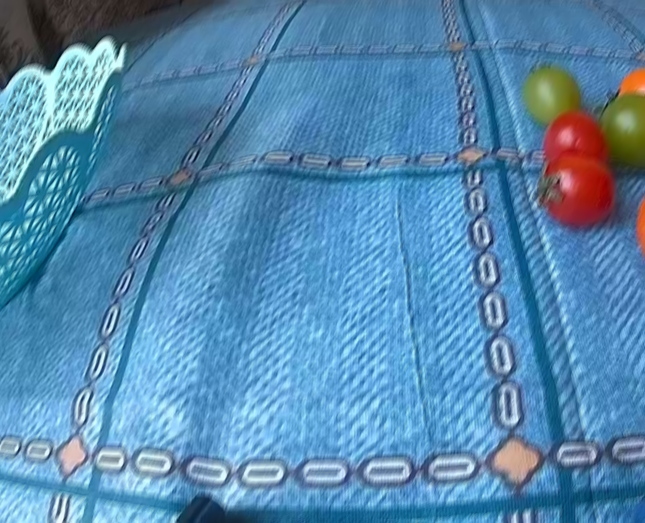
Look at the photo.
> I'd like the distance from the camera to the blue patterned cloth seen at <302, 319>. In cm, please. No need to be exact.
15 cm
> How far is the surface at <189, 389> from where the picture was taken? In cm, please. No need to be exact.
14 cm
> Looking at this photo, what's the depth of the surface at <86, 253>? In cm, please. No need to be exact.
20 cm
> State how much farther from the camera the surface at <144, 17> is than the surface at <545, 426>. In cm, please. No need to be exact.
40 cm
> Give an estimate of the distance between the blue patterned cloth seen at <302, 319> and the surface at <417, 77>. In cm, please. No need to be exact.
17 cm
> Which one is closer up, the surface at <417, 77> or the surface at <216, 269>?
the surface at <216, 269>
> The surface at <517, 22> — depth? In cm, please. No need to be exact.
31 cm
